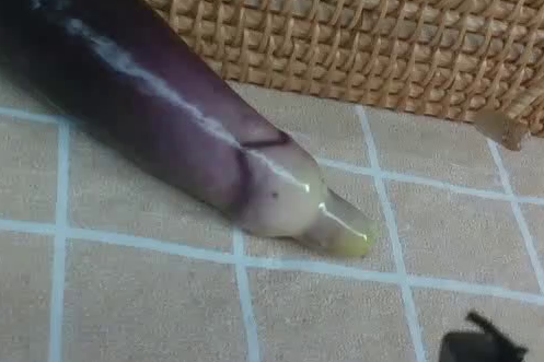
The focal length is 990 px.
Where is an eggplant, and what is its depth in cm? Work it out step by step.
Location: (94, 43)
Edges: (65, 115), (161, 18)
Apparent size = √((161 - 65)² + (115 - 18)²) = 136 px
Real size ≈ 3.7 cm
Distance from the camera = focal length × real size / apparent size = 990 × 3.7 / 136 = 26.9 cm
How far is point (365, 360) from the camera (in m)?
0.26
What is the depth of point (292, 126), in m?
0.31
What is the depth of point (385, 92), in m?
0.31
